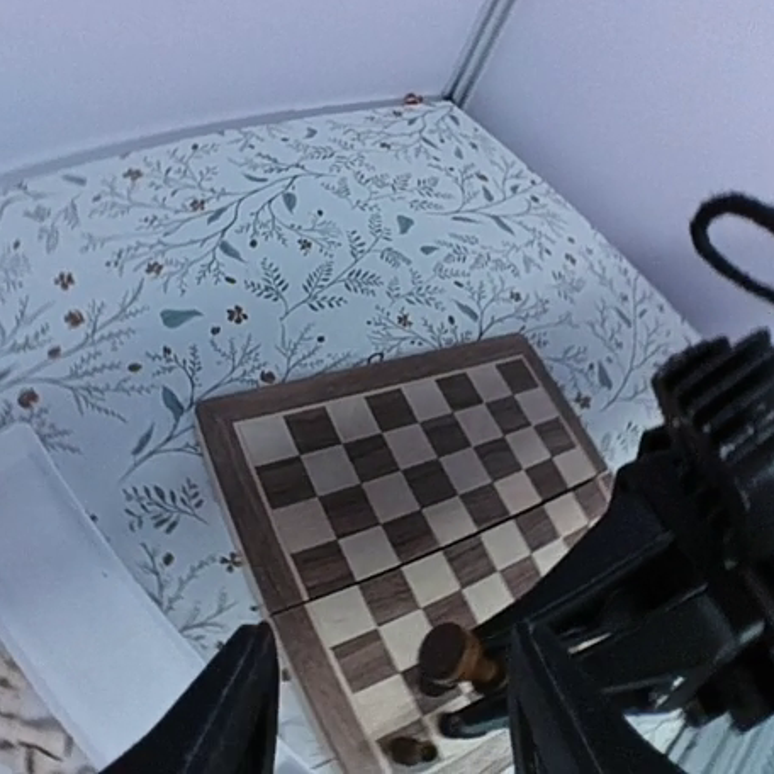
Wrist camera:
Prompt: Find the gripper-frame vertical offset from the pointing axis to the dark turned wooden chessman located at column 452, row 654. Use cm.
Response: According to the wrist camera, the dark turned wooden chessman located at column 452, row 654 sits relative to the claw's center line at 4.6 centimeters down.

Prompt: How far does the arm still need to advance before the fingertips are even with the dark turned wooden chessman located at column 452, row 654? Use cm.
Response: The dark turned wooden chessman located at column 452, row 654 lies ahead of the gripper tips, along the gripper axis, by 3.2 centimeters.

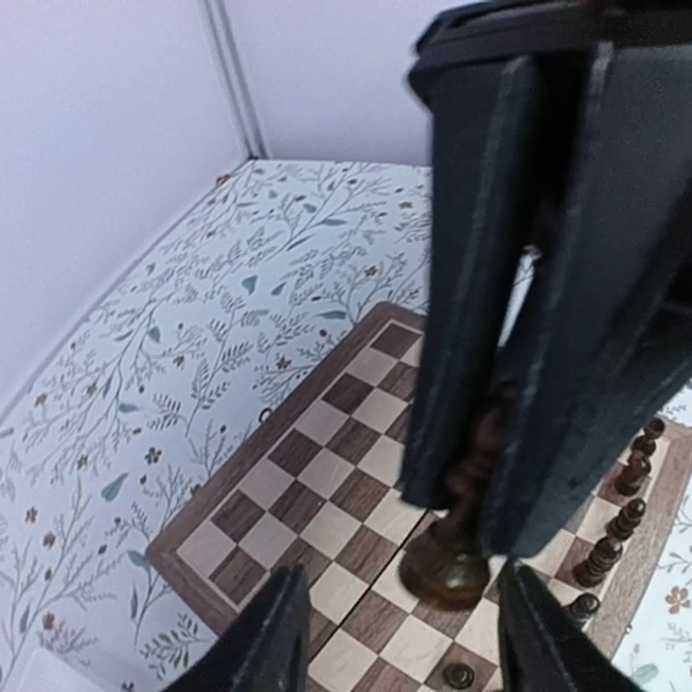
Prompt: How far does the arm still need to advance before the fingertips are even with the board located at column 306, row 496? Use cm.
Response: The board located at column 306, row 496 lies ahead of the gripper tips, along the gripper axis, by 17.4 centimeters.

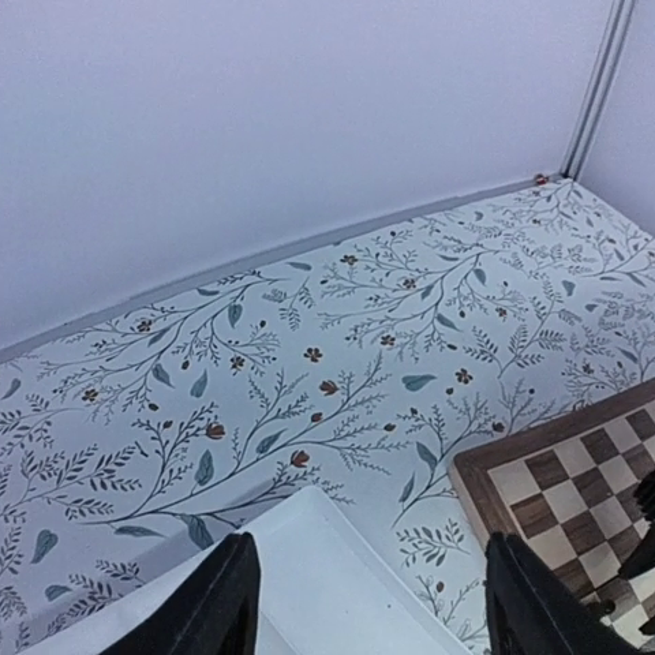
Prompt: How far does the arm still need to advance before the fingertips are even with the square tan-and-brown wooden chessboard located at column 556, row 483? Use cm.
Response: The square tan-and-brown wooden chessboard located at column 556, row 483 lies ahead of the gripper tips, along the gripper axis, by 18.3 centimeters.

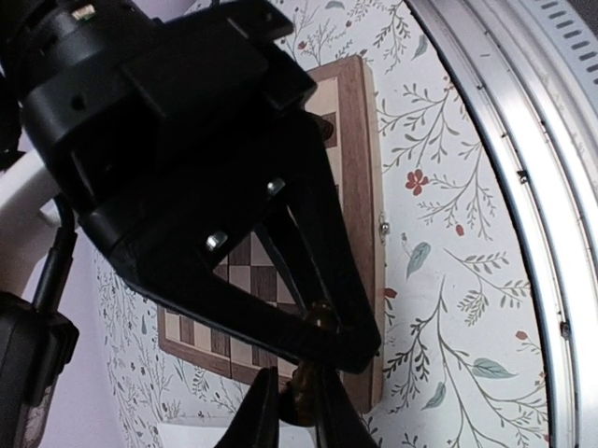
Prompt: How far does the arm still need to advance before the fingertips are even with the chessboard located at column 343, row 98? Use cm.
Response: The chessboard located at column 343, row 98 lies ahead of the gripper tips, along the gripper axis, by 20.0 centimeters.

